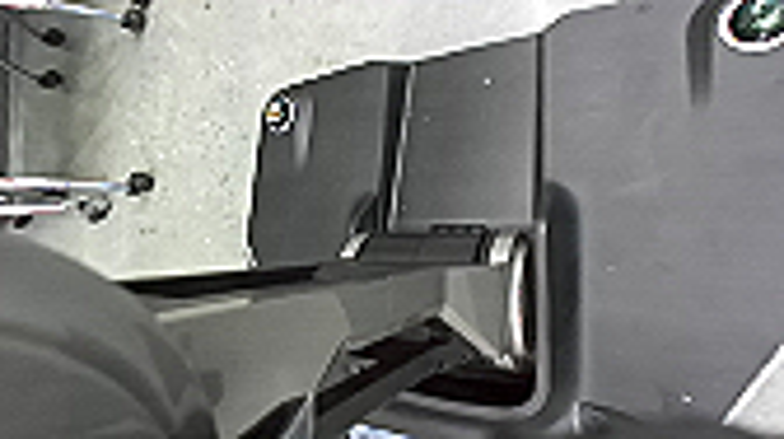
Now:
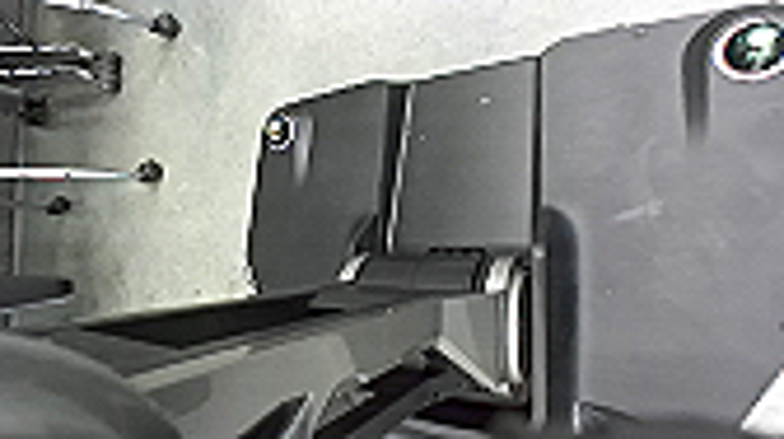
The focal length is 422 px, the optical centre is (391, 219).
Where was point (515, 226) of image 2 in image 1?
[517, 203]
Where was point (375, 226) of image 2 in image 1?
[375, 208]
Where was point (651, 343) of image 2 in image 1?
[653, 316]
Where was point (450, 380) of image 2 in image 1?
[455, 351]
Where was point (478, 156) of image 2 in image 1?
[479, 135]
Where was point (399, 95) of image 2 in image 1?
[399, 76]
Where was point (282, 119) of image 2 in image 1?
[282, 100]
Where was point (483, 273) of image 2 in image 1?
[483, 249]
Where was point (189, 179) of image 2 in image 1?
[186, 167]
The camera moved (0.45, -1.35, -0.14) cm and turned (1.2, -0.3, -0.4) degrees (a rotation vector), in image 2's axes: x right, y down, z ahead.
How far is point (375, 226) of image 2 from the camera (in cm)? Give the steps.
In image 1: (375, 208)
Lens distortion: small
With the camera's turn undone = (375, 208) rotated by (-1.2, 0.3, 0.4) degrees = (377, 217)
Parallax in y = 217 − 226 = -9 px, too small to triangulate
Depth by eye ≈ 52.7 cm
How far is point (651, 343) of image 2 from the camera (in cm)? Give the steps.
In image 1: (653, 316)
Lens distortion: small
With the camera's turn undone = (653, 316) rotated by (-1.2, 0.3, 0.4) degrees = (657, 328)
Parallax in y = 328 − 343 = -15 px
Pixels from centre = 328 − 219 = 109 px
Depth = (focal length × move down − pixels from centre × move ahead) ÷ parallax = (422 × (-1.35) − 109 × (-0.14)) ÷ (-15) = (-569.7 − (-15.26)) ÷ (-15) = -554.44 ÷ (-15) = 37.0 cm
